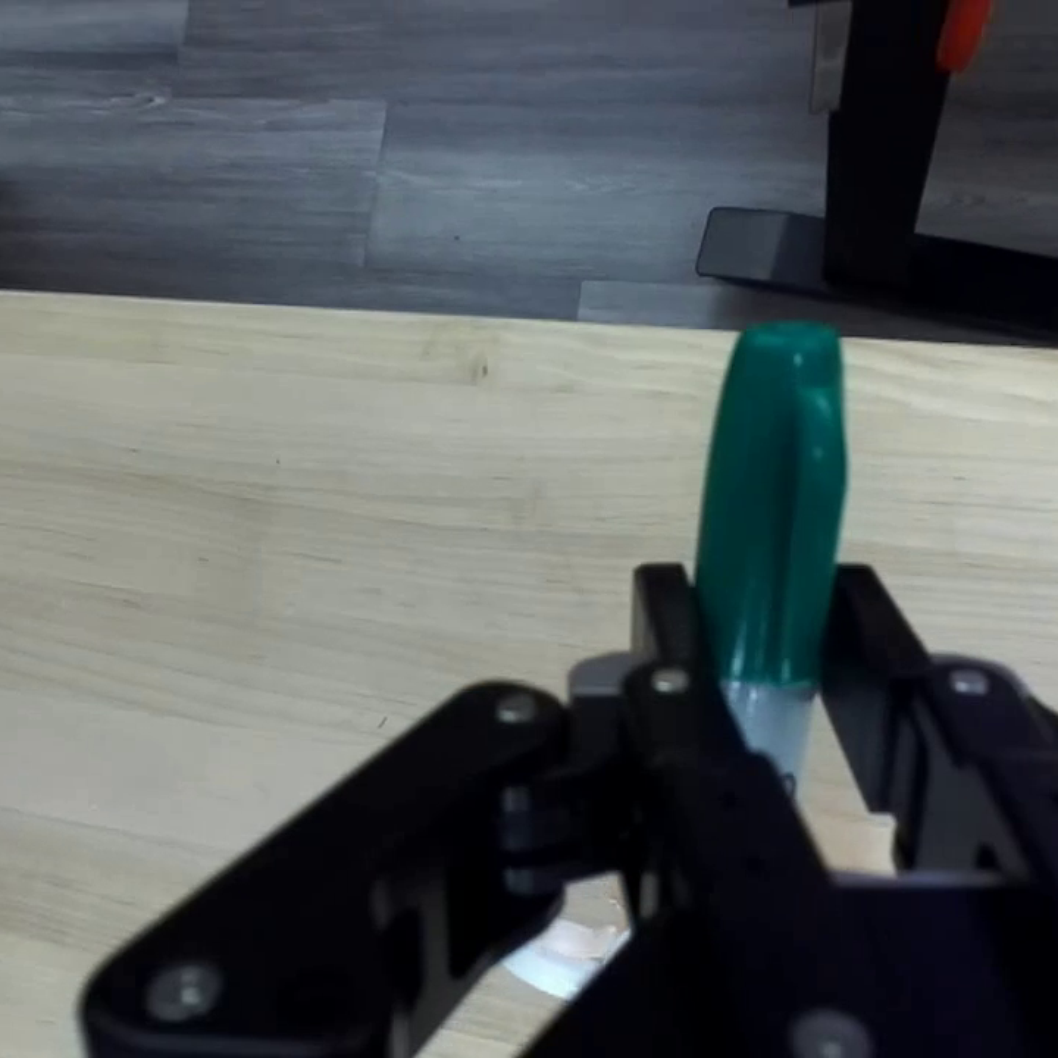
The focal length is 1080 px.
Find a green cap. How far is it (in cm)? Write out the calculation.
Pixel: (776, 445)
Edge pixels: (751, 682), (794, 322)
Apparent span = sqrt((794 - 751)^2 + (682 - 322)^2) = 363 px
Physical span: about 5.2 cm
Distance from the camera = focal length * physical span / apparent span = 1080 * 5.2 / 363 = 15.5 cm
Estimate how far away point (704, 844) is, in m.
0.091
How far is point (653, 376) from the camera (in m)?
0.358
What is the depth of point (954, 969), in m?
0.086
